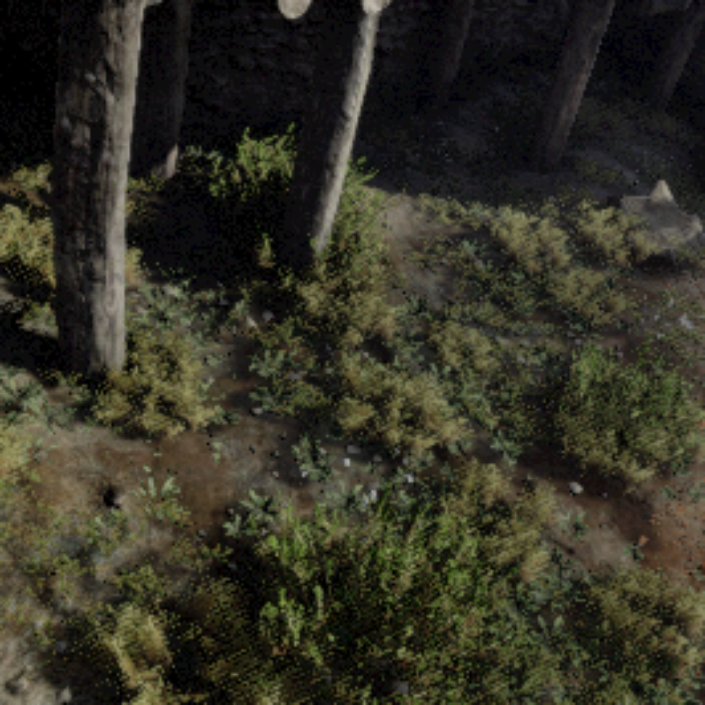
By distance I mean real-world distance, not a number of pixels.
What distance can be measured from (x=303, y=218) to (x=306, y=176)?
0.37 metres

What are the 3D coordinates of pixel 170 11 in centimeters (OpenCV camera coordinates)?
(-149, -285, 833)

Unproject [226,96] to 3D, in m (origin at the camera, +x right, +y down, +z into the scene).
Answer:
(-1.22, -2.55, 9.74)

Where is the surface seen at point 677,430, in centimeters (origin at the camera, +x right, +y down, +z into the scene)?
(305, 73, 760)

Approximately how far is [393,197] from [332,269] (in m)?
2.14

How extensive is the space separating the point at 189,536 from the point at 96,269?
1.89 meters

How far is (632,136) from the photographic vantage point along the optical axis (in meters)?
13.3

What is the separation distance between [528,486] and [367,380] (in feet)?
5.38

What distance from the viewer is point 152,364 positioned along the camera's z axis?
6.84 metres

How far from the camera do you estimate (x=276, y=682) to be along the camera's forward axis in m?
4.69

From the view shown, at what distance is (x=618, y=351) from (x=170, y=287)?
14.3ft

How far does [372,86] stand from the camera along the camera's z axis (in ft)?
38.2

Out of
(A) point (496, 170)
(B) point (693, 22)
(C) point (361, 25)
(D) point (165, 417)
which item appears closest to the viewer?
(D) point (165, 417)

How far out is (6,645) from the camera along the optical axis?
15.5ft

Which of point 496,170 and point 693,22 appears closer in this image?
point 496,170

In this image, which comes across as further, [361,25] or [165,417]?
[361,25]

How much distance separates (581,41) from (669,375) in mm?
4501

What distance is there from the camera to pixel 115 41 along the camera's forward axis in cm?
549

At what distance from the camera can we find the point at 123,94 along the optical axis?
223 inches

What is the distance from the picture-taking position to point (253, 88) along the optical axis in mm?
9976

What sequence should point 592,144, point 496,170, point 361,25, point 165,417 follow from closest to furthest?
point 165,417, point 361,25, point 496,170, point 592,144

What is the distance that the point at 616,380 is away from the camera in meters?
8.17
